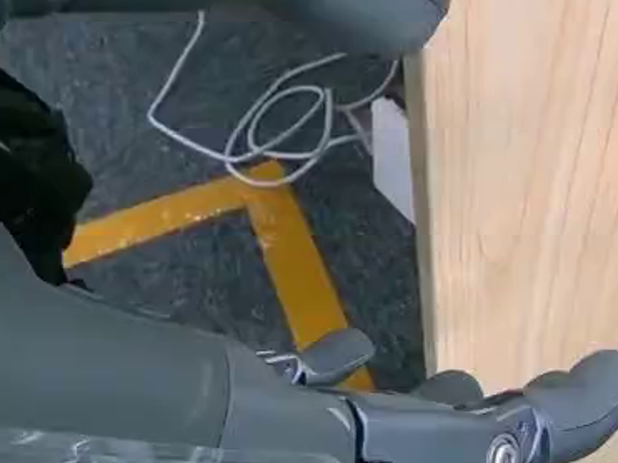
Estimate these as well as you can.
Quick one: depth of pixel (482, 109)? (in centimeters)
around 20.7 cm
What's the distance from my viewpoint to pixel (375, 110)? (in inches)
around 34.0 in
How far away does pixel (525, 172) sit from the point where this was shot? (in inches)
around 9.3 in
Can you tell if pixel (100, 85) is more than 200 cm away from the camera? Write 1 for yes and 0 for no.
0
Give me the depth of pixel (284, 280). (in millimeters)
around 875 mm
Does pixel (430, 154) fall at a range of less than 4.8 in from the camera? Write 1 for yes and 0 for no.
0
